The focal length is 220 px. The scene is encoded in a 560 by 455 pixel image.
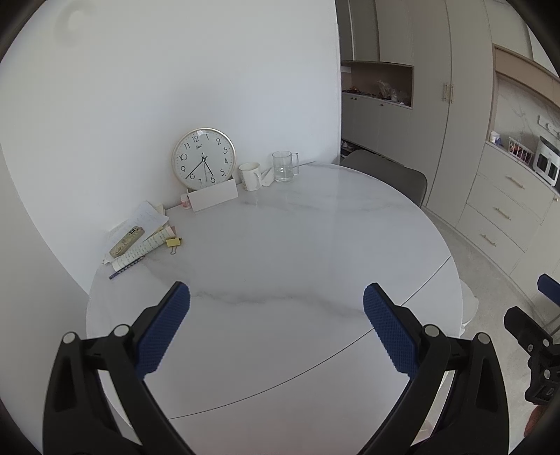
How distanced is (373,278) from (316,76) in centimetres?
90.2

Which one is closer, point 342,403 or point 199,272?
point 342,403

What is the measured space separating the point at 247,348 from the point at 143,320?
1.303ft

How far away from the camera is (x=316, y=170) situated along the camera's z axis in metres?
0.995

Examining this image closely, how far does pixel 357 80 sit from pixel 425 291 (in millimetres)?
2766

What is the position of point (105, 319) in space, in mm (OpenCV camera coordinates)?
(-505, 270, 450)

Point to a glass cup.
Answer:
(282,166)

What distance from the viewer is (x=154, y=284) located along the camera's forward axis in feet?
1.809

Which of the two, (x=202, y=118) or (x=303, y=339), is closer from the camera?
(x=303, y=339)

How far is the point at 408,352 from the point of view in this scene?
0.199ft

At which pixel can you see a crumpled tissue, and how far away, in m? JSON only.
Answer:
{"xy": [267, 179], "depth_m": 0.913}

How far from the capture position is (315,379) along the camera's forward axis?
1.123ft

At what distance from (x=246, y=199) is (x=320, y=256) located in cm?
40.0

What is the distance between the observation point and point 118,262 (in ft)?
1.940

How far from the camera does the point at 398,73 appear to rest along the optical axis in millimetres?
1536

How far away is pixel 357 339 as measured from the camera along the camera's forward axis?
0.396m

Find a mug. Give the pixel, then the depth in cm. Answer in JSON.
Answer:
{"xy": [251, 176], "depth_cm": 85.0}

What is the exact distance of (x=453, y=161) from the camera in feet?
4.476

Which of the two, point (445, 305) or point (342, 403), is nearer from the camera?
point (342, 403)

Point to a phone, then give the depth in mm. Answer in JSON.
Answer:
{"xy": [126, 242], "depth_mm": 669}

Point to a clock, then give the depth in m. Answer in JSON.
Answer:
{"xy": [204, 156], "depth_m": 0.785}

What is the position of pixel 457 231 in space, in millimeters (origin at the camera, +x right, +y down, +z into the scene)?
(1757, 29, 1539)

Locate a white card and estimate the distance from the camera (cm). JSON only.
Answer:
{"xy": [213, 196], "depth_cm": 81.1}
